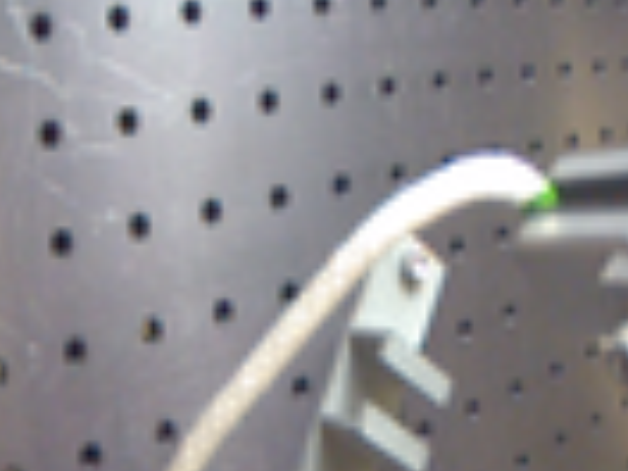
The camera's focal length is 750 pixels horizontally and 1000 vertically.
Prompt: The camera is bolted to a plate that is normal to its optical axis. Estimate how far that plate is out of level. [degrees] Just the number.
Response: 29

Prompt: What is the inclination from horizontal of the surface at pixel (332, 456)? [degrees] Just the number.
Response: 0

